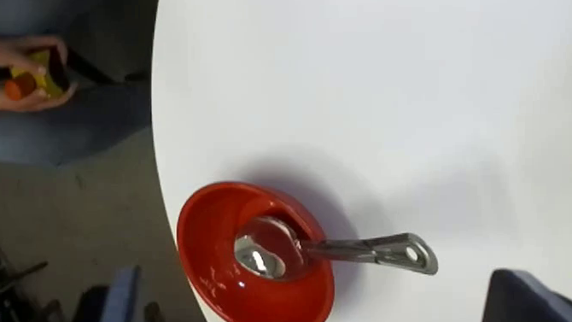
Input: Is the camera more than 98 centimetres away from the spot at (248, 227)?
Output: nope
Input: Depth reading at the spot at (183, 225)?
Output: roughly 59.1 centimetres
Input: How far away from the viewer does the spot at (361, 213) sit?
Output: roughly 55.3 centimetres
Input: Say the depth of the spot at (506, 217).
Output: roughly 49.4 centimetres
